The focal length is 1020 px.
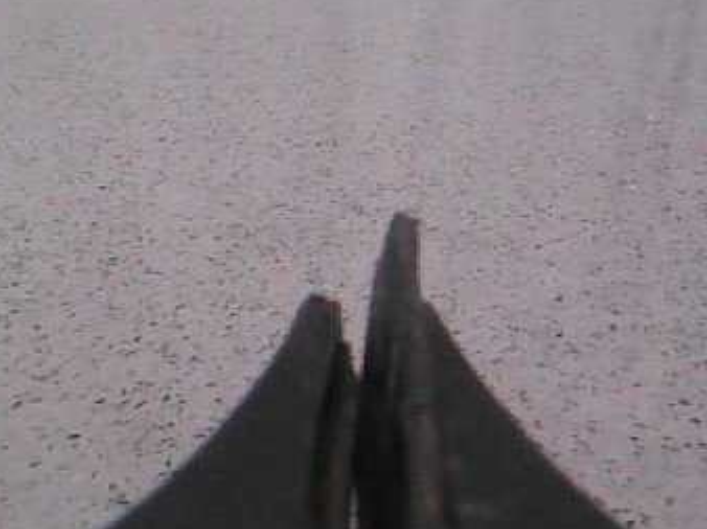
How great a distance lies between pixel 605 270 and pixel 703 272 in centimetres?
3.2

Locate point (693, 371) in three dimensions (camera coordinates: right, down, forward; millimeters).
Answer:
(92, 29, 283)

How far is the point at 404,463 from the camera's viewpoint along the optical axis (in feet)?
0.29

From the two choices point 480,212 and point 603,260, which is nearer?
point 603,260

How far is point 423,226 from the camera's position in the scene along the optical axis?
1.172 feet

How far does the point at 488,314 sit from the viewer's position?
0.31 metres

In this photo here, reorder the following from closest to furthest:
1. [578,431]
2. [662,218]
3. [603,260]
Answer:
[578,431]
[603,260]
[662,218]

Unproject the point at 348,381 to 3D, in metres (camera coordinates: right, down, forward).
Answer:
(-0.001, 0.013, 0.116)

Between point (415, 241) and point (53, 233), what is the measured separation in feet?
0.81

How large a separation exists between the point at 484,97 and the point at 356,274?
0.18 m

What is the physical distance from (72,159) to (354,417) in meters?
0.32

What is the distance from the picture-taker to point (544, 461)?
0.09m

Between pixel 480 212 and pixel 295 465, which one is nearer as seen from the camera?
pixel 295 465

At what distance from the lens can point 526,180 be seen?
0.39m

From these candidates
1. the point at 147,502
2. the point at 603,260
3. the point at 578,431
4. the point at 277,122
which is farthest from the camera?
the point at 277,122

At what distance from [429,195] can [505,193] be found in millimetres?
29

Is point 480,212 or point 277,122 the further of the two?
point 277,122

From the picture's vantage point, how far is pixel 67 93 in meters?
0.48

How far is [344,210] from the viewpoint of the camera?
0.37 meters

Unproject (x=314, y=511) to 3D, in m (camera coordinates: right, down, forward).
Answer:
(-0.003, 0.018, 0.079)

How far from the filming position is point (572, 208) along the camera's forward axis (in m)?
0.37

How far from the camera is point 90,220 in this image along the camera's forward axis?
36.2cm

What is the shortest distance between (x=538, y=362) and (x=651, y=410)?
0.03 metres
